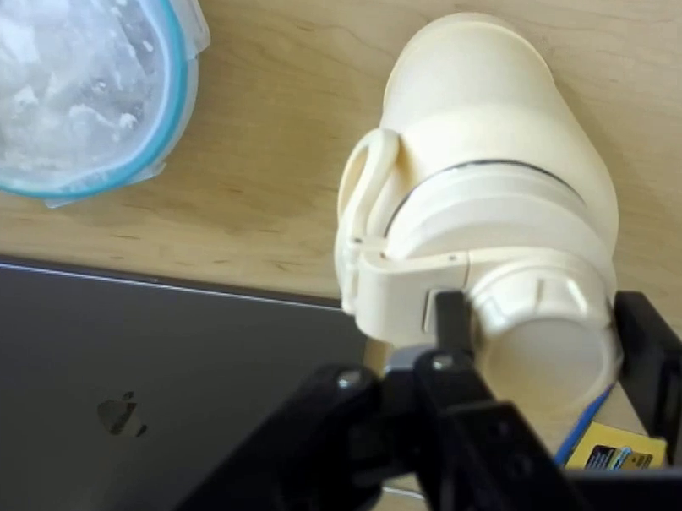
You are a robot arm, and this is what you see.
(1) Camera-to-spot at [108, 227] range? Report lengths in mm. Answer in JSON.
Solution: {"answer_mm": 455}
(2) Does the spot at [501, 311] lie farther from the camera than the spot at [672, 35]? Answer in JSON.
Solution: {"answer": false}
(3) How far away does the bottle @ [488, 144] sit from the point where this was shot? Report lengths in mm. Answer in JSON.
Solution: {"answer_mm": 184}
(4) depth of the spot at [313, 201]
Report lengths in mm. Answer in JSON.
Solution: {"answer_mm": 432}
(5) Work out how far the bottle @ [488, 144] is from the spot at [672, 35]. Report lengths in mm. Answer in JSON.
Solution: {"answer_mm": 260}
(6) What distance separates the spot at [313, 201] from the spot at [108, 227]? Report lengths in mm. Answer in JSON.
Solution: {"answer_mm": 143}
